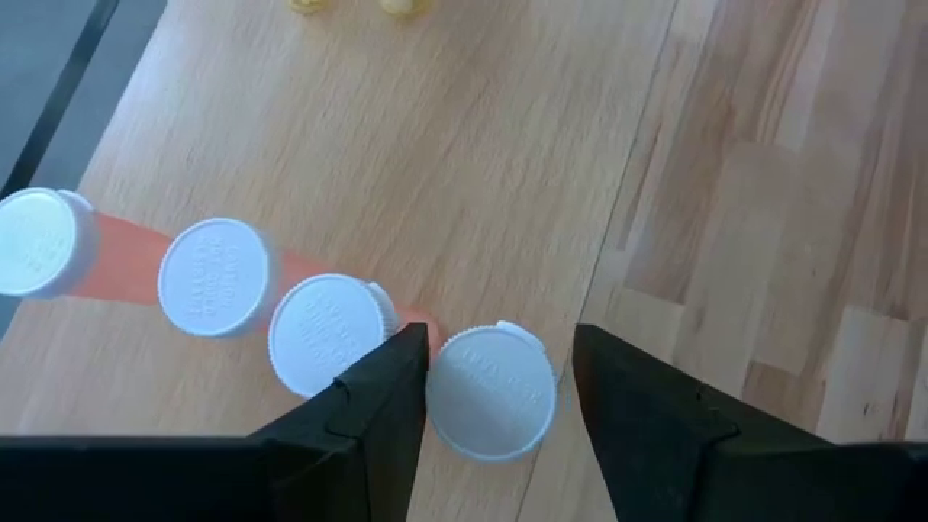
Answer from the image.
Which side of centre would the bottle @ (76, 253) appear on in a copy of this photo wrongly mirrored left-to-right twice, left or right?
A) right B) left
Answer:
B) left
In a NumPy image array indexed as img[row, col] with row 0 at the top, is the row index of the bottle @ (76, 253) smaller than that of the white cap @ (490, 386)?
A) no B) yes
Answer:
B) yes
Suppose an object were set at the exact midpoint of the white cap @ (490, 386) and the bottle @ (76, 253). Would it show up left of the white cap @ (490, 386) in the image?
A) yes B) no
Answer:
A) yes
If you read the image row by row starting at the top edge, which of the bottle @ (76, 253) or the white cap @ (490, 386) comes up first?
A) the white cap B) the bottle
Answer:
B) the bottle
